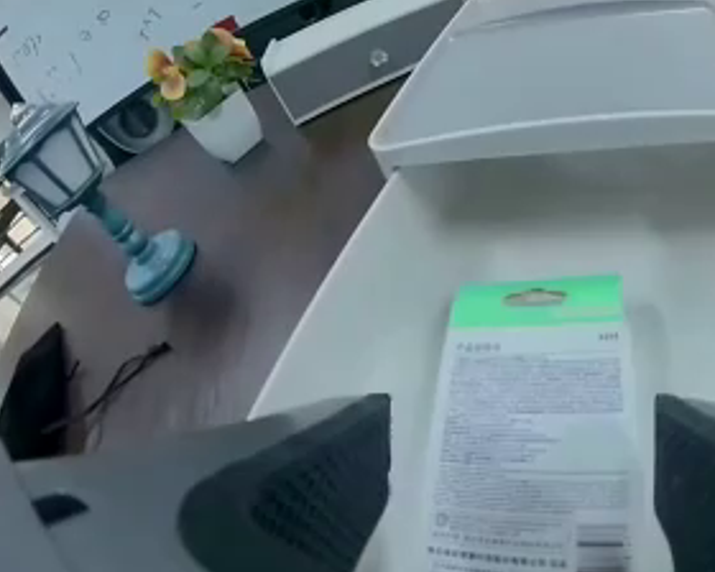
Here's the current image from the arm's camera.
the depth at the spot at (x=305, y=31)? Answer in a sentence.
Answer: The estimated depth of the spot at (x=305, y=31) from the camera is 45.7 cm.
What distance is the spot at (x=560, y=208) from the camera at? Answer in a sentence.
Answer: The distance from the camera to the spot at (x=560, y=208) comes out to 16.4 cm.
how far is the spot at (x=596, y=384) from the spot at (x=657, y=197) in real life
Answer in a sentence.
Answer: Going straight from the spot at (x=657, y=197) to the spot at (x=596, y=384) covers 9.3 cm.
